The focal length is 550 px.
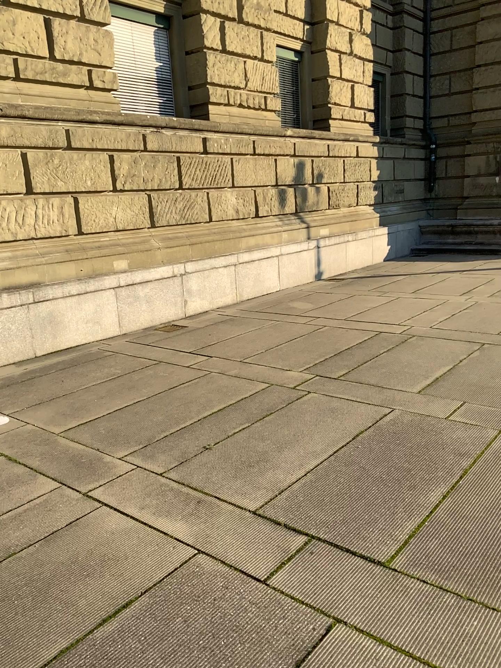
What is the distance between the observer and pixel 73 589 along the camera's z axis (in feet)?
7.79

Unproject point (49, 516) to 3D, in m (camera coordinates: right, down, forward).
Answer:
(-1.07, 1.01, 2.95)

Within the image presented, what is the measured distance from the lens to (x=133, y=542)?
2.66 metres

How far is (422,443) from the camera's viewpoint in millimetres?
3531

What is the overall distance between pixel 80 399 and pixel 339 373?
7.46 ft

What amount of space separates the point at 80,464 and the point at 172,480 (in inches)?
26.6

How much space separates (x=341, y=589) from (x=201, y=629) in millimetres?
559

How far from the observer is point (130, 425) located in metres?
4.12

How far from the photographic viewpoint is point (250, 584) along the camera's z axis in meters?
2.33

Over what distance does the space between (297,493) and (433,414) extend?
1437 mm

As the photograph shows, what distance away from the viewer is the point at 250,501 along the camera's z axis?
9.89ft

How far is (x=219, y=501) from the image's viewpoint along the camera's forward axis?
301 cm

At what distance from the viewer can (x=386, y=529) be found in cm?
269

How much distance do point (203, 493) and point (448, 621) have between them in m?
1.49

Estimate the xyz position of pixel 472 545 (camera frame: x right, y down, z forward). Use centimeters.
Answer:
(100, 98, 247)

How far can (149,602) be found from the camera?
2.26 meters

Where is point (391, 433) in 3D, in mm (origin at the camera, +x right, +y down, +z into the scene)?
(956, 717, 3719)
